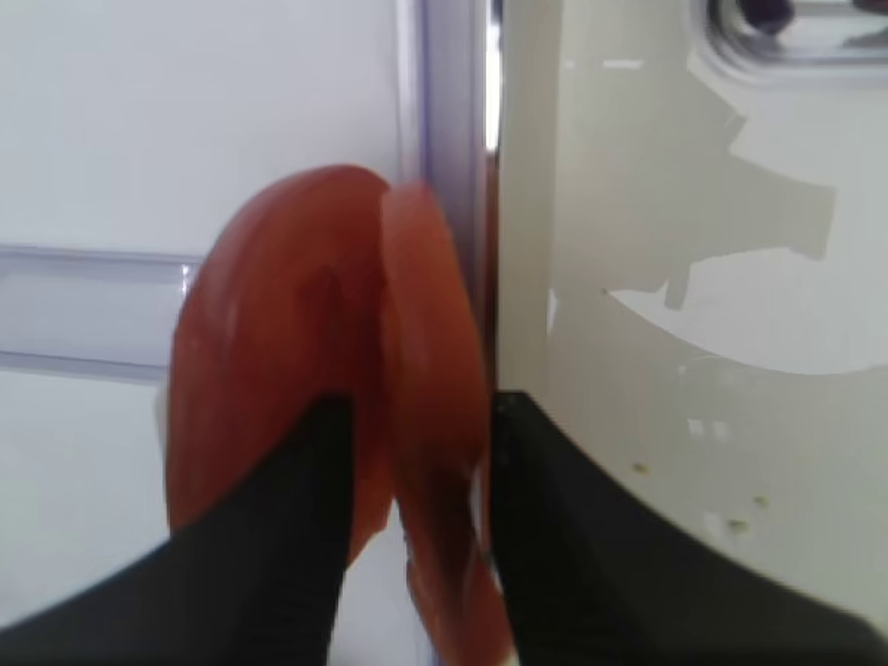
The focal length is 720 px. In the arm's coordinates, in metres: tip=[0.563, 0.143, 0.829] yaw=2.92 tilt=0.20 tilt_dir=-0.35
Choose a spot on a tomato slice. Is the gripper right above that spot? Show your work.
Tomato slice: at (433, 341)
Going straight down, the gripper lands at: (423, 444)
Gap right in the image ≈ 0.004 m
Gap up in the image ≈ 0.024 m
Image right, in the arm's axes = (cos(yaw), sin(yaw)) = (cos(2.92), sin(2.92)) = (-0.976, 0.220)
Image up, in the arm's axes = (-sin(yaw), cos(yaw)) = (-0.220, -0.976)
Move = gap right × image right + gap up × image up = 0.004 × (-0.976, 0.220) + 0.024 × (-0.220, -0.976) = (-0.009, -0.023) m
Target = tip + move = (0.563, 0.143) + (-0.009, -0.023) = (0.554, 0.120) m
Length of the move = √((-0.009)² + (-0.023)²) = 0.025 m
Lined up (within 0.02 m)? 0.025 ≥ 0.02, so no
